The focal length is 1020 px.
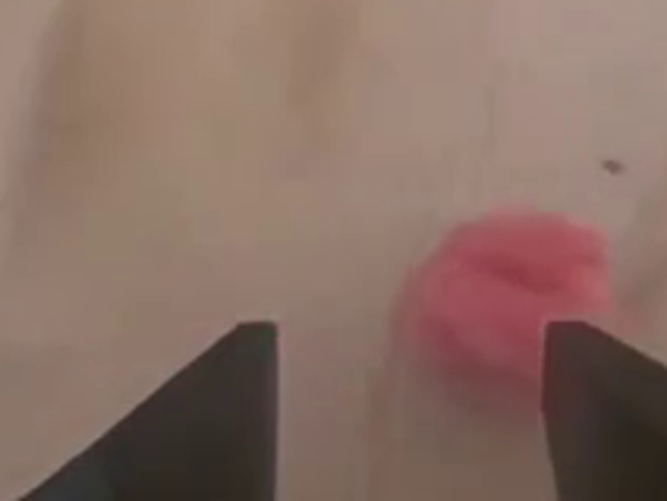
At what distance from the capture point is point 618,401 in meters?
0.09

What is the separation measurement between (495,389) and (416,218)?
0.085 feet

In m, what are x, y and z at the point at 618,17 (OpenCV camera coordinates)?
(0.041, -0.034, 0.145)

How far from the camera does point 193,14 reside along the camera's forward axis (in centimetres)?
15.6

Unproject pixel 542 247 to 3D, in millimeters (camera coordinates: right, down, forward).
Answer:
(28, -1, 137)

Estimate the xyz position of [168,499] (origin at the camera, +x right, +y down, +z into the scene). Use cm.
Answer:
(-1.1, 1.6, 6.8)

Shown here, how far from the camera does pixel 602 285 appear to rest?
13.7 cm

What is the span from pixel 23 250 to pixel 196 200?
0.03 m

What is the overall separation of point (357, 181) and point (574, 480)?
62 millimetres

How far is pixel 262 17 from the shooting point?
154 mm

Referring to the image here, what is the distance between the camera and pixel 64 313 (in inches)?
5.96

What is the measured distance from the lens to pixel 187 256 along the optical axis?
0.15 metres

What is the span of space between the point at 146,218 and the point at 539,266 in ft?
0.19

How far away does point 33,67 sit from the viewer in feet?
0.52

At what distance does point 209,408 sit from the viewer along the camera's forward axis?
8.3 centimetres

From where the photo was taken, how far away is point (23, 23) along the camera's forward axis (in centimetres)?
16.0

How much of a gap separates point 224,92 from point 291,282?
3.1cm

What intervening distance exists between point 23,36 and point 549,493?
10.4cm
